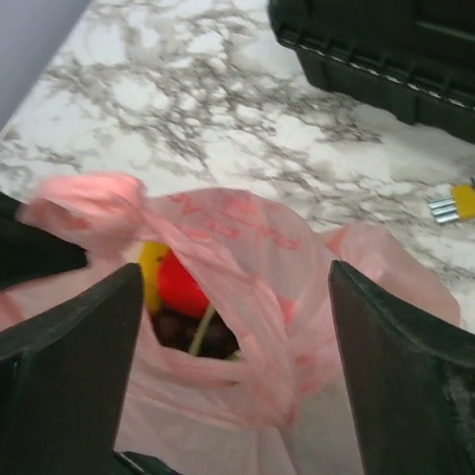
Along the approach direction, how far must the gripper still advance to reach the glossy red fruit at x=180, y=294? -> I'd say 0.102m.
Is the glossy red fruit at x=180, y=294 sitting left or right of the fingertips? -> That's left.
